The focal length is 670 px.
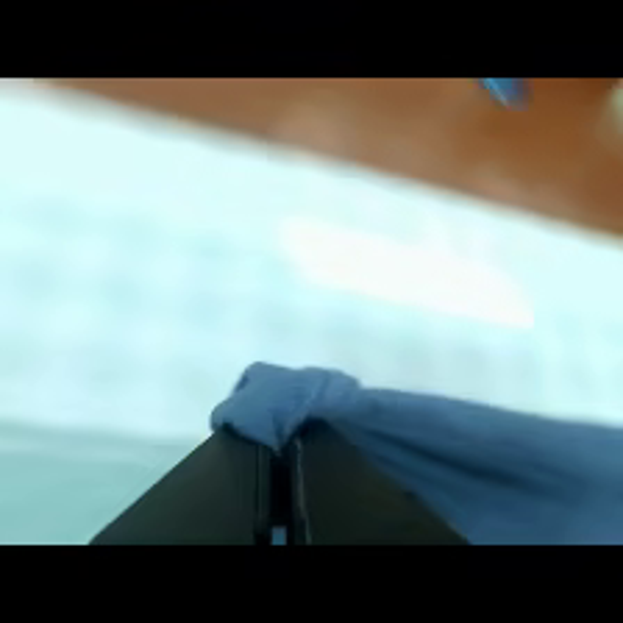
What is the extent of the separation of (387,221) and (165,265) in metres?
0.271

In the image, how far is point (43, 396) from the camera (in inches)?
20.30

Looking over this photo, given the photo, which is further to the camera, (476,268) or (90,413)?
(476,268)

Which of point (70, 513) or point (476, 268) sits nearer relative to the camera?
point (70, 513)

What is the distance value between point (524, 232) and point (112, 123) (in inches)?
20.20

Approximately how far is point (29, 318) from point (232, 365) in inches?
6.85

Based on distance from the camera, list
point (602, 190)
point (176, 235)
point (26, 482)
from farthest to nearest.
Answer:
point (602, 190) → point (176, 235) → point (26, 482)

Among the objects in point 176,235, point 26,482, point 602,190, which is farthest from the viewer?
point 602,190

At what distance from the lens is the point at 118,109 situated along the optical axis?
665mm

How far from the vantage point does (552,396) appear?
74.5 centimetres

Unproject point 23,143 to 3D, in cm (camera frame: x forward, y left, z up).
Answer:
(60.6, 24.2, 16.3)

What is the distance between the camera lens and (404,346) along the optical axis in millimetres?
688

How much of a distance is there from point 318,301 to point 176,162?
0.650 feet

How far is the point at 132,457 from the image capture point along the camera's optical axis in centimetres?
52.1

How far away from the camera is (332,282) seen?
2.249ft

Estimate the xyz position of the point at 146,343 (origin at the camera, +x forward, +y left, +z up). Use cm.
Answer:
(57.2, 12.3, -1.8)

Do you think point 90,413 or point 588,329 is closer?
point 90,413

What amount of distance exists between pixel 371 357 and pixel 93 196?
0.306m

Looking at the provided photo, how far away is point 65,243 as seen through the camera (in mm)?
581

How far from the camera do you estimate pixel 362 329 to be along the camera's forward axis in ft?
2.216

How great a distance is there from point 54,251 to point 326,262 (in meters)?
0.269

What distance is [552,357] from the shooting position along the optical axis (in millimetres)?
772

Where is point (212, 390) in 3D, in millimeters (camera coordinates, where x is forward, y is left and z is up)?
(577, 67, -59)
